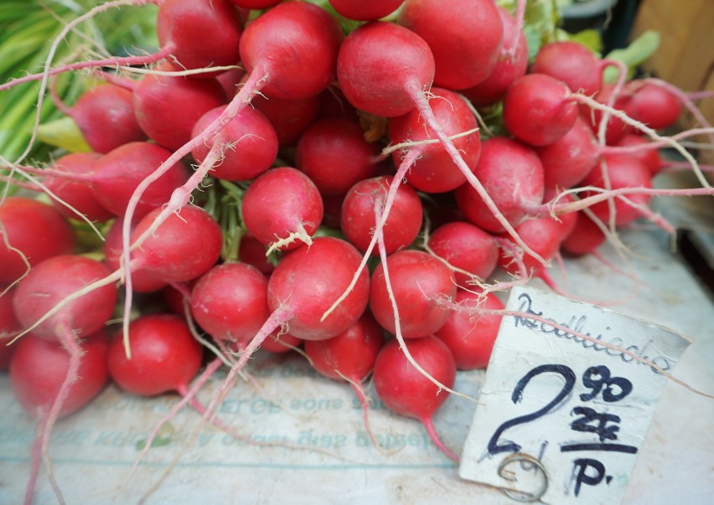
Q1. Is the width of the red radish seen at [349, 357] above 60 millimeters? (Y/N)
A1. N.

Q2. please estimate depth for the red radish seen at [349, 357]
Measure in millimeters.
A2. 211

